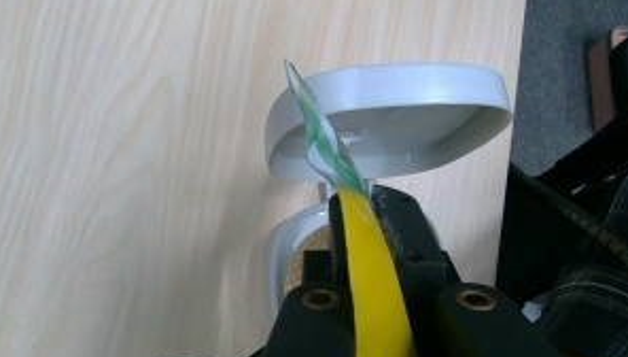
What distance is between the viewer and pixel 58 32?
283 mm

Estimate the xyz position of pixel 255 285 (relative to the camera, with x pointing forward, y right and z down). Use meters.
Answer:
(0.276, -0.035, 0.065)

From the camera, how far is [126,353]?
0.842ft

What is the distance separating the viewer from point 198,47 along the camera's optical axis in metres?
0.297

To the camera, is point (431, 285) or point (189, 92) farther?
point (189, 92)

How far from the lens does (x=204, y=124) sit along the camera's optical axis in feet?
0.947

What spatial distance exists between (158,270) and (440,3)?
0.267 metres

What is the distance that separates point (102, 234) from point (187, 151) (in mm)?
68

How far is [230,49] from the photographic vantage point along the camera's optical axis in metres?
0.301

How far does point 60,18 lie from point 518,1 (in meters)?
0.320

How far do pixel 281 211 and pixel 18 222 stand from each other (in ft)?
0.486

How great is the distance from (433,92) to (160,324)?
0.217 meters

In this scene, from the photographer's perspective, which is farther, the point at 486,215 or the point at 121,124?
the point at 486,215

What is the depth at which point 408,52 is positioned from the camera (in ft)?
1.065

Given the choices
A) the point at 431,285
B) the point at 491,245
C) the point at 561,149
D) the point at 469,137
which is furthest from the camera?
the point at 561,149

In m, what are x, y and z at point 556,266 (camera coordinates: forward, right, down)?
(0.350, 0.190, 0.069)

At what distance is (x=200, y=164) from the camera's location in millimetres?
284

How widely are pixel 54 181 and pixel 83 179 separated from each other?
0.016 meters

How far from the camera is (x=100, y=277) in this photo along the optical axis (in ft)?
0.859

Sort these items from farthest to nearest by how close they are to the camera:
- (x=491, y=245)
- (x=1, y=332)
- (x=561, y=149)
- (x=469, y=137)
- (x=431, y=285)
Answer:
(x=561, y=149) → (x=491, y=245) → (x=1, y=332) → (x=469, y=137) → (x=431, y=285)

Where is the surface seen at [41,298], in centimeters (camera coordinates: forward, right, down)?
(25.5, -15.1, 6.7)

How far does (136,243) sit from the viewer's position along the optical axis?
0.882ft
